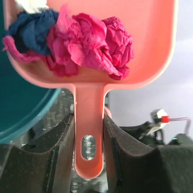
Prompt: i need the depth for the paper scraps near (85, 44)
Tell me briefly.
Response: That's 12.1 centimeters.

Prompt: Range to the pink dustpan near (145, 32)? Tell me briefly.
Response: 14.7 centimeters from the camera.

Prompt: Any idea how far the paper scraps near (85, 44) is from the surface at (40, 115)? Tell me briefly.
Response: 8.7 centimeters

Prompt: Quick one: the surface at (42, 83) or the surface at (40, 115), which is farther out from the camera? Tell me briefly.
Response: The surface at (40, 115) is farther.

